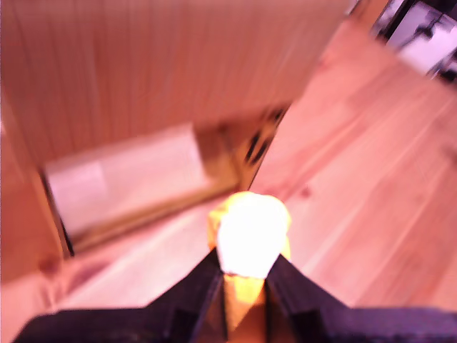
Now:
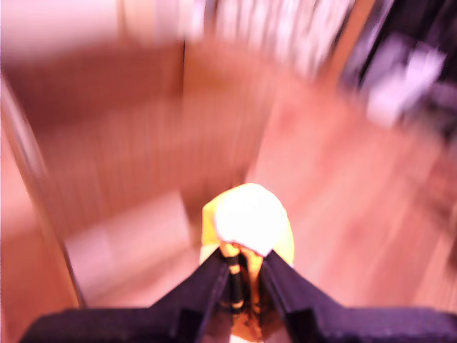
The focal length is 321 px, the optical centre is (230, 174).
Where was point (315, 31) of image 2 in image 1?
out of view
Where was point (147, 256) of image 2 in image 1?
[150, 204]
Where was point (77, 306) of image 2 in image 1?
[62, 255]
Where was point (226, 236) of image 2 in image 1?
moved
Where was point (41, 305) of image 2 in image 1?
[17, 250]
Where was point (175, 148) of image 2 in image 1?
[206, 49]
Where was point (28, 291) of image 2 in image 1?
[3, 233]
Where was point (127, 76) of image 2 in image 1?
out of view
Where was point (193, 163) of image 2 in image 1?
[225, 81]
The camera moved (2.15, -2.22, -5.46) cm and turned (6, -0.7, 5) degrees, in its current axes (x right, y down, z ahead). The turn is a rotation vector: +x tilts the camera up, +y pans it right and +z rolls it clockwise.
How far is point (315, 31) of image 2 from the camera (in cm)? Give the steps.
In image 1: out of view, so can't triangulate
Estimated depth ~ 61.9 cm
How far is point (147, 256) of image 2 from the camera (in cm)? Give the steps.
In image 1: (150, 204)
Lens distortion: small
Without the rotation = (150, 204) rotated by (-6, 0.7, -5) degrees = (157, 245)
Disparity in y = 245 - 256 = -11 px
Pixels from centre = 245 - 174 = 71 px
Depth = (focal length * move down - pixels from centre * move ahead) / disparity = (321 * (-2.22) - 71 * (-5.46)) / (-11) = (-712.62 - (-387.66)) / (-11) = -324.96 / (-11) = 29.5 cm
